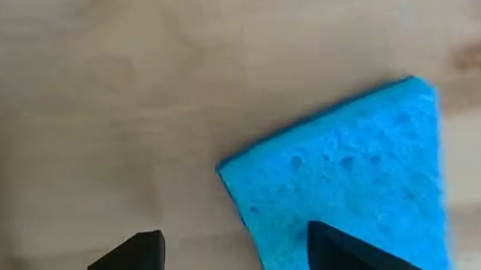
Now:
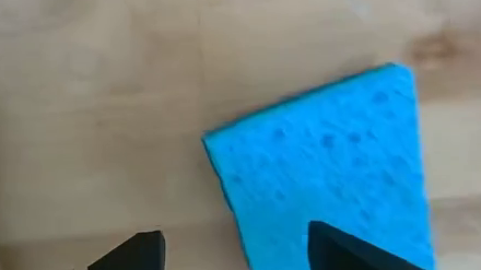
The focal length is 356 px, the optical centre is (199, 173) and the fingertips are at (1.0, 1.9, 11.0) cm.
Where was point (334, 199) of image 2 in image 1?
[352, 217]
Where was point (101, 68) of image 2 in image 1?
[128, 78]
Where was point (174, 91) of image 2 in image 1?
[201, 105]
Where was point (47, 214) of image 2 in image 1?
[62, 228]
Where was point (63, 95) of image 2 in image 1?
[84, 106]
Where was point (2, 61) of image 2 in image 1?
[20, 70]
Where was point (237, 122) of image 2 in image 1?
[251, 150]
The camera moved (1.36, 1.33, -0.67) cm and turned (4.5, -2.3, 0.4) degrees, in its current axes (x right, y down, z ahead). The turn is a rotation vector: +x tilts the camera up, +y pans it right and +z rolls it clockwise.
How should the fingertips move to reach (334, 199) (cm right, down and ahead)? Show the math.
In image 1: (352, 217)
Lens distortion: small
With the camera's turn undone = (352, 217) rotated by (-4.5, 2.3, -0.4) degrees = (372, 246)
Shift in y = 246 - 199 = 47 px
Pixels from centre = 246 - 173 = 73 px
Depth = (focal length * move down - pixels from centre * move ahead) / shift = (356 * 1.33 - 73 * (-0.67)) / 47 = (473.48 - (-48.91)) / 47 = 522.39 / 47 = 11.1 cm
Right of the camera = (x - centre x) * depth / focal length = (334 - 199) * 11.1 / 356 = 4.2 cm
Down from the camera = (y - centre y) * depth / focal length = (199 - 173) * 11.1 / 356 = 0.8 cm
Offset = (right, down, depth) - fingertips = (4.2, 0.8, 11.1) - (1.0, 1.9, 11.0) = (3.2, -1.1, 0.1) cm
Between the fingers? maybe
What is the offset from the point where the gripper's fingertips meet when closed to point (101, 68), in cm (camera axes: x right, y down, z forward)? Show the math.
In image 1: (128, 78)
Lens distortion: small
With the camera's turn undone = (128, 78) rotated by (-4.5, 2.3, -0.4) degrees = (143, 108)
Shift in x = 143 - 101 = 42 px
Pixels from centre = 143 - 199 = -56 px
Depth = (focal length * move right - pixels from centre * move ahead) / shift = (356 * 1.36 - (-56) * (-0.67)) / 42 = (484.16 - 37.52) / 42 = 446.64 / 42 = 10.6 cm
Right of the camera = (x - centre x) * depth / focal length = (101 - 199) * 10.6 / 356 = -2.9 cm
Down from the camera = (y - centre y) * depth / focal length = (68 - 173) * 10.6 / 356 = -3.1 cm
Offset = (right, down, depth) - fingertips = (-2.9, -3.1, 10.6) - (1.0, 1.9, 11.0) = (-3.9, -5.0, -0.4) cm
Between the fingers? no
